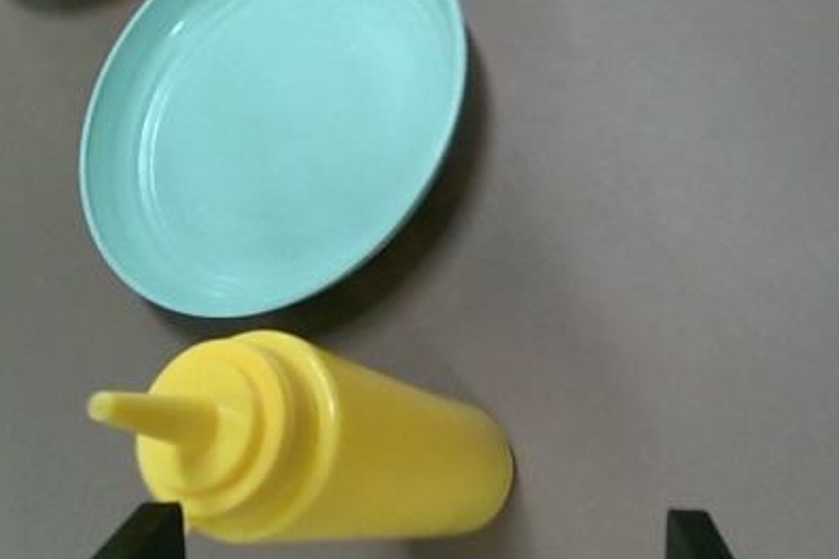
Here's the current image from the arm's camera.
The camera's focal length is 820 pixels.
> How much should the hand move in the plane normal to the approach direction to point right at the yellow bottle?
Left: 1.3 inches, then up: 0.6 inches.
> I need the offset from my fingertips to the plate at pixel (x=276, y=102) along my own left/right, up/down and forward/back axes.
Left: 3.4 inches, then up: 3.6 inches, then forward: 9.2 inches.
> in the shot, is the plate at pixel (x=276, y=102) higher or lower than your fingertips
Higher.
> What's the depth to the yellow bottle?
About 6.7 inches.
